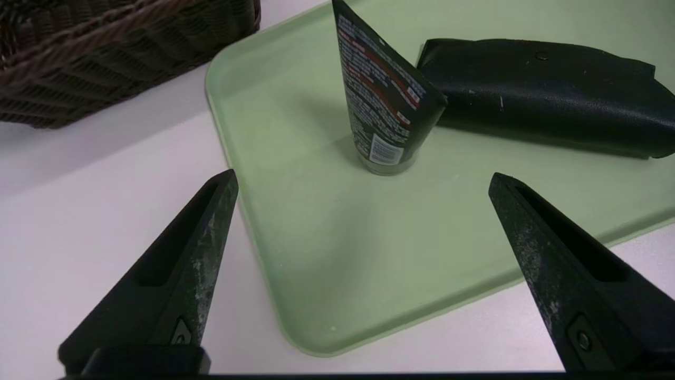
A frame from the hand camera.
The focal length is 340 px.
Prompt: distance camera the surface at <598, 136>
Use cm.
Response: 21.8

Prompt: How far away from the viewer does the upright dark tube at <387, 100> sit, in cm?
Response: 17.2

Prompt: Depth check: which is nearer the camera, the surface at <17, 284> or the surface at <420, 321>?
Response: surface at <420, 321>

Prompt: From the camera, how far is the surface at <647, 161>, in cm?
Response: 23.5

